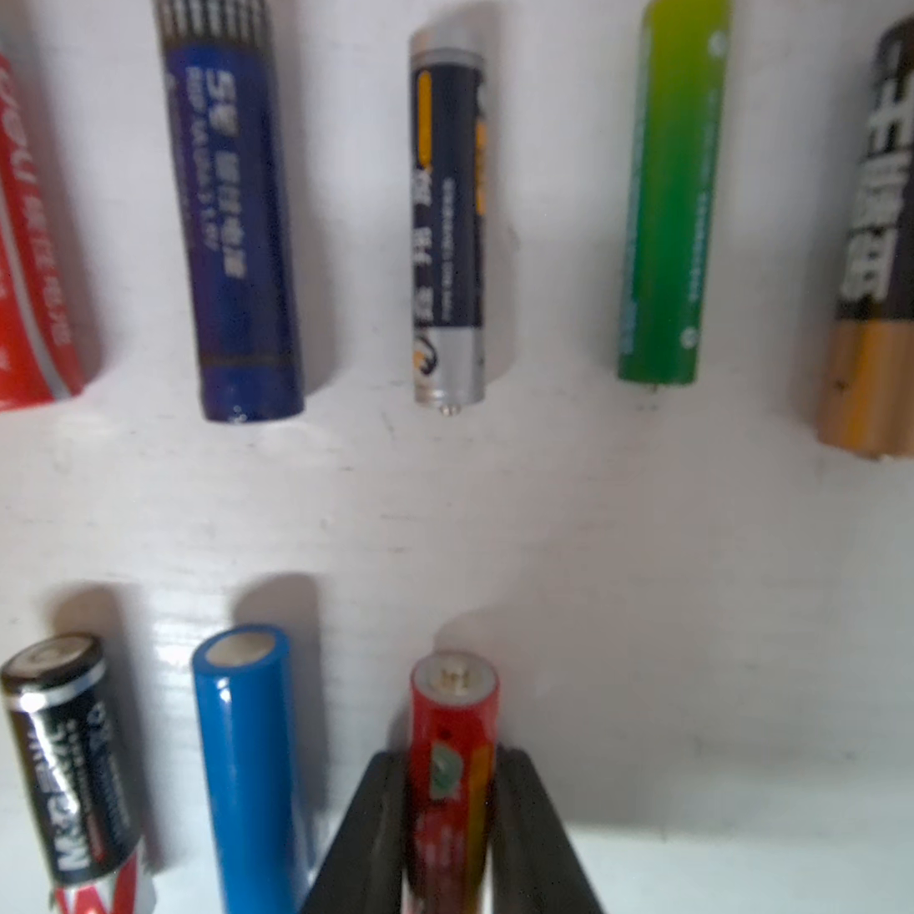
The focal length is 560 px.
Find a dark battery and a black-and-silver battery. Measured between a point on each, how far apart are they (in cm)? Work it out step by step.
Dark battery: at (215, 27), depth ≈ 6.2 cm
Black-and-silver battery: at (449, 65), depth ≈ 6.5 cm
Offset across the image ≈ 2.6 cm
Depth offset = 6.5 - 6.2 = 0.3 cm
Distance = √(offset across the image² + depth offset²) = √(2.6² + 0.3²) = 2.6 cm
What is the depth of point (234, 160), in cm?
6.5
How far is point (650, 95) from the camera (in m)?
0.07
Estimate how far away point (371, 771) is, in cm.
8.8
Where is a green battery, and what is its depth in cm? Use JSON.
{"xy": [671, 159], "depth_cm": 6.7}
